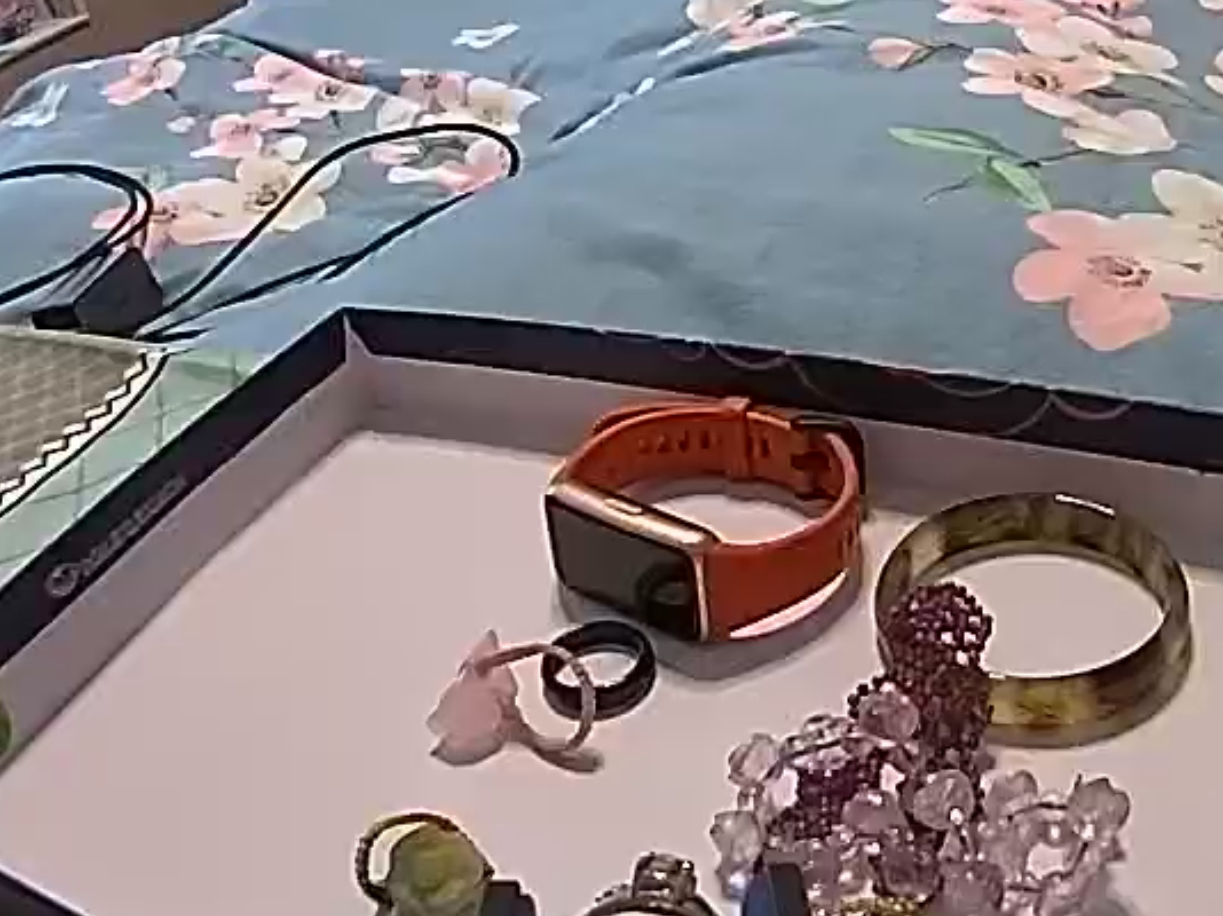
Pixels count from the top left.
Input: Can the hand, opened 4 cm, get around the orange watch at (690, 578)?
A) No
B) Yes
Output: A) No
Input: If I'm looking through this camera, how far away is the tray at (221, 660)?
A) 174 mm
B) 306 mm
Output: B) 306 mm
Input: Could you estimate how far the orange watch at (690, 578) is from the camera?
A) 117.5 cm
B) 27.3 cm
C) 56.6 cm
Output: B) 27.3 cm
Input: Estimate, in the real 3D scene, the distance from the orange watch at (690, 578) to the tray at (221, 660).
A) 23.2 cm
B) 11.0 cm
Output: B) 11.0 cm
